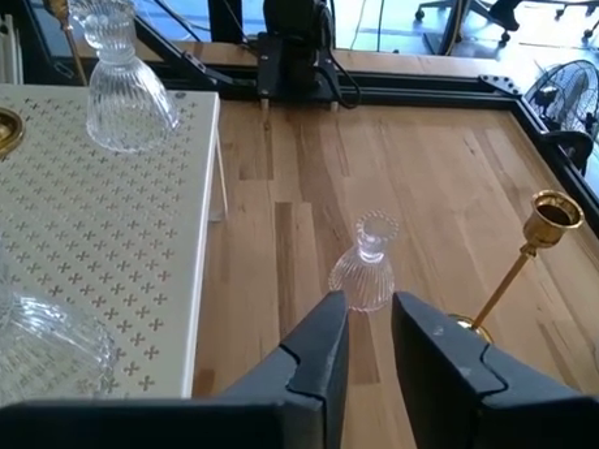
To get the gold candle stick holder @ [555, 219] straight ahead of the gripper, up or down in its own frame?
down
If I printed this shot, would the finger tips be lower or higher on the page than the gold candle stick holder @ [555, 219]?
Lower
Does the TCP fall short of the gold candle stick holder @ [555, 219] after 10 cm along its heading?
Yep
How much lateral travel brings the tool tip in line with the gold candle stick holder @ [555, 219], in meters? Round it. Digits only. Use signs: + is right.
+0.13
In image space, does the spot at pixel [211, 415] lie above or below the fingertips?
Below
